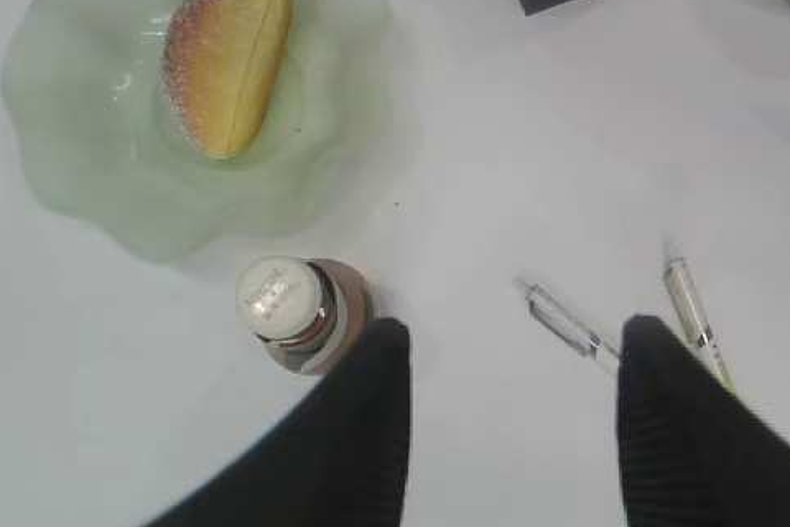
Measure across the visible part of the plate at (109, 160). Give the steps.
Actual span ≈ 20.6 cm
Opposite edges: (12, 117), (380, 34)
Span in pixels = √((380 − 12)² + (117 − 34)²) = 377 px
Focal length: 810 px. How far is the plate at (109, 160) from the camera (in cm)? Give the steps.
Depth = focal length × actual span ÷ span in pixels = 810 × 20.6 ÷ 377 = 44.3 cm
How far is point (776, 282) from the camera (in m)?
0.494
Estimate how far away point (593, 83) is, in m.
0.526
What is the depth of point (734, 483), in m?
0.076
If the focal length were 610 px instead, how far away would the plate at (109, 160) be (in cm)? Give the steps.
Depth = focal length × actual span ÷ span in pixels = 610 × 20.6 ÷ 377 = 33.3 cm
